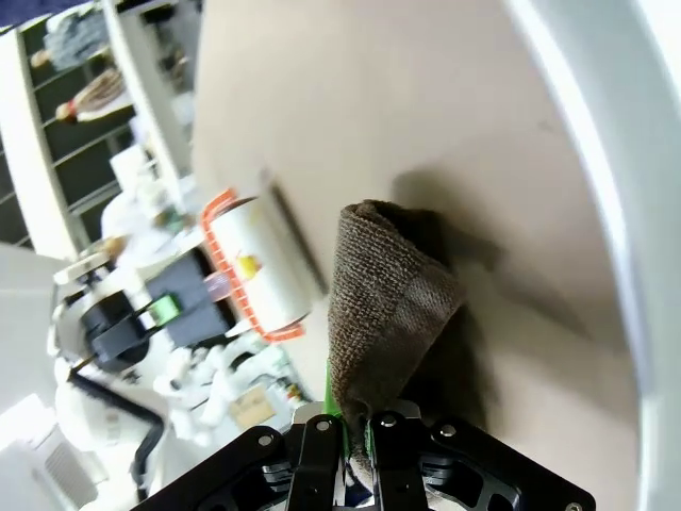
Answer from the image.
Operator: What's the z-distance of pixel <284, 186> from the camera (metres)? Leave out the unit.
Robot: 0.300
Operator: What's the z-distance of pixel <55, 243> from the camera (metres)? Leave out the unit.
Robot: 4.126
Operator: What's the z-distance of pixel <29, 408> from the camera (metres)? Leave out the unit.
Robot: 2.045
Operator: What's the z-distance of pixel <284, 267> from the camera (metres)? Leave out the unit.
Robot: 0.303
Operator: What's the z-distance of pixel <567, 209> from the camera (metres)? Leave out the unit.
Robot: 0.095
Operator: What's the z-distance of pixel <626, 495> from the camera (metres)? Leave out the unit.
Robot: 0.110
